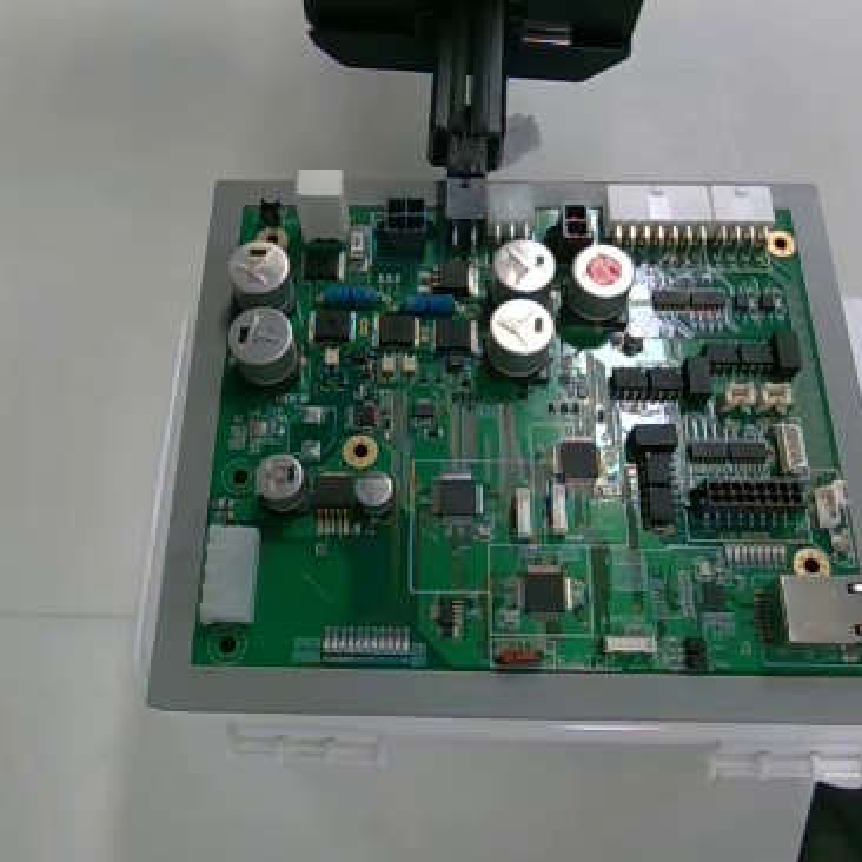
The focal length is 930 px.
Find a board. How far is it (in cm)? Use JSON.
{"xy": [486, 533], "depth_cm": 24.4}
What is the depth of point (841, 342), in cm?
26.6
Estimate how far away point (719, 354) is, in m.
0.262
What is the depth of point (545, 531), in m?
0.245
